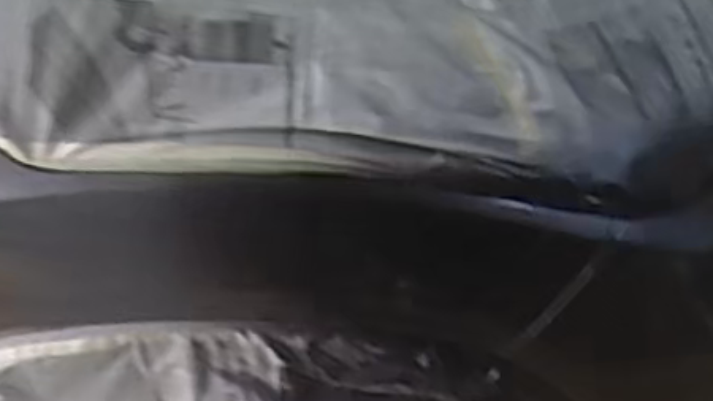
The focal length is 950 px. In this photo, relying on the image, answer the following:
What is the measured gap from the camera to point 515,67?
844 mm

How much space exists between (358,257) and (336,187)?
7.8 cm

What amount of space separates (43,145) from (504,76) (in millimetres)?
399

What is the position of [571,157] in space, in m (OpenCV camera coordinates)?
(0.182, -0.037, 0.831)

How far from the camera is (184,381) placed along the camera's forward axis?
914 millimetres

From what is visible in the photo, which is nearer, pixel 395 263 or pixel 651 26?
pixel 651 26

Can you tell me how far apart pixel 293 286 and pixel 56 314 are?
26.5 cm

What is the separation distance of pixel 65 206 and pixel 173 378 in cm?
23.0

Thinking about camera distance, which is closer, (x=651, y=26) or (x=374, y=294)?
(x=651, y=26)

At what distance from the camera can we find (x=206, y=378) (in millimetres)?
907

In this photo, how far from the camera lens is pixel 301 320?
1.055 meters

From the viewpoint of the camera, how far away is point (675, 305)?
4.369ft

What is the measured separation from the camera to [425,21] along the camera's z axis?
828 mm

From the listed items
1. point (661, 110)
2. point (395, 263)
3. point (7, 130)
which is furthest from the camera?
point (395, 263)

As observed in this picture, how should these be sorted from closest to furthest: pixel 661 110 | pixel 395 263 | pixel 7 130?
1. pixel 7 130
2. pixel 661 110
3. pixel 395 263

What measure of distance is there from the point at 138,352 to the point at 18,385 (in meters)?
0.122

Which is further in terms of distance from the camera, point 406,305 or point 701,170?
point 406,305

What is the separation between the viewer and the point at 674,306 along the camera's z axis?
4.381ft

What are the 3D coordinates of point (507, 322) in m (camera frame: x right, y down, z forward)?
(0.148, 0.119, 0.963)

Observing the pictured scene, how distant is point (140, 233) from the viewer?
3.395 feet

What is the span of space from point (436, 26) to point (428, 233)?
254 mm

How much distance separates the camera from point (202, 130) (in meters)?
0.788

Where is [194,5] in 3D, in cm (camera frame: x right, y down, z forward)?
(-13.9, -16.7, 80.3)
